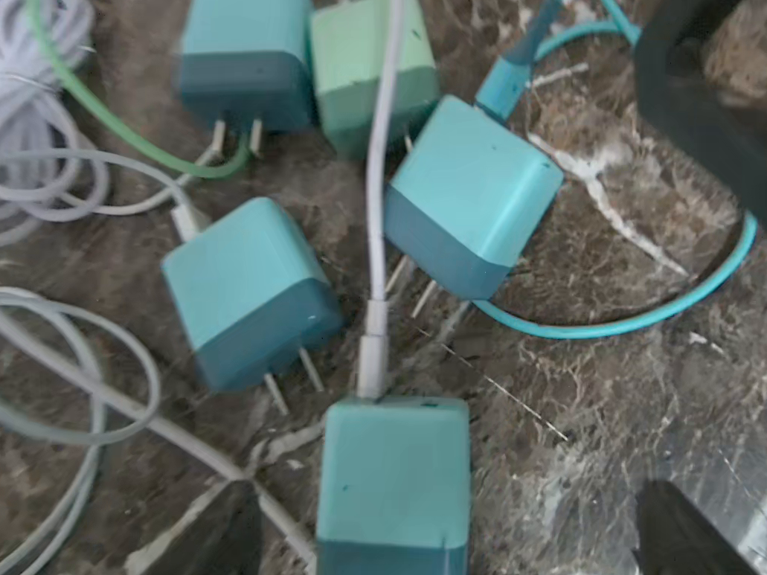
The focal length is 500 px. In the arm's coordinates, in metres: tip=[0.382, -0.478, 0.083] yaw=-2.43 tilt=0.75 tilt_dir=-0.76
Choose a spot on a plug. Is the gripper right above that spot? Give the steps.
Plug: at (395, 497)
Spot straight below the gripper: (459, 473)
Offset right in the image ≈ -0.017 m
Offset up in the image ≈ -0.006 m
Image right, in the arm's axes = (cos(yaw), sin(yaw)) = (cos(-2.43), sin(-2.43)) = (-0.757, -0.653)
Image up, in the arm's axes = (-sin(yaw), cos(yaw)) = (0.653, -0.757)
Move = offset right × image right + offset up × image up = -0.017 × (-0.757, -0.653) + (-0.006) × (0.653, -0.757) = (0.009, 0.016) m
Goal = tip + move = (0.382, -0.478) + (0.009, 0.016) = (0.391, -0.462) m
Length of the move = √(0.009² + 0.016²) = 0.018 m
Lined up (within 0.02 m)? 0.018 < 0.02, so yes
